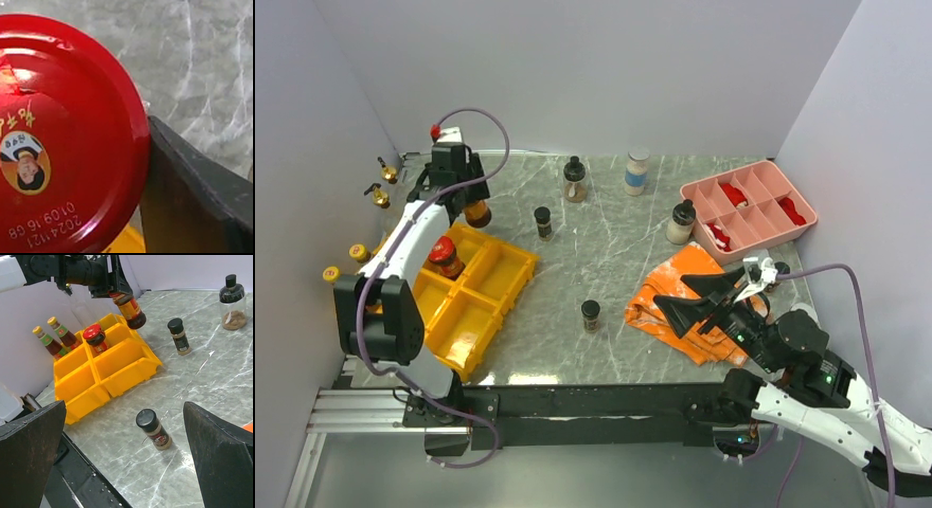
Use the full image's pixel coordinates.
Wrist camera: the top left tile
<question>What's the range from the camera to the surface at (186, 105)? Measure in cm.</question>
<answer>approximately 34.5 cm</answer>
<question>distance from camera to the surface at (121, 226)? Measure in cm.</question>
<answer>approximately 12.9 cm</answer>
<question>Distance between the surface at (59, 81) and the surface at (47, 193) please
Measure in cm.</question>
<answer>approximately 2.7 cm</answer>
<question>The surface at (47, 193) and the surface at (133, 231): which is further from the camera?</question>
<answer>the surface at (133, 231)</answer>
<question>Could you estimate how far the jar near (17, 145) is from the camera? Measure in cm.</question>
<answer>approximately 12.2 cm</answer>
<question>The surface at (203, 139) farther than the surface at (59, 81) by? Measure in cm.</question>
<answer>approximately 22.4 cm</answer>
<question>From the viewpoint of this shot, is the surface at (92, 105) under 7.2 cm away?</question>
<answer>nope</answer>
<question>Can you estimate how far the jar near (17, 145) is from the surface at (92, 105)? Measure in cm.</question>
<answer>approximately 2.0 cm</answer>
